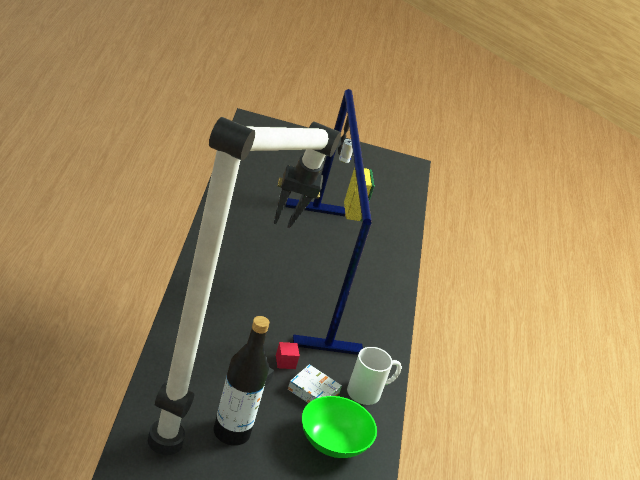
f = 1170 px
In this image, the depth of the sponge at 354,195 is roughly 2.6 m.
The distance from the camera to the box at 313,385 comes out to 2.5 m.
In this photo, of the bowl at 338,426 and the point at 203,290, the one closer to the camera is the point at 203,290.
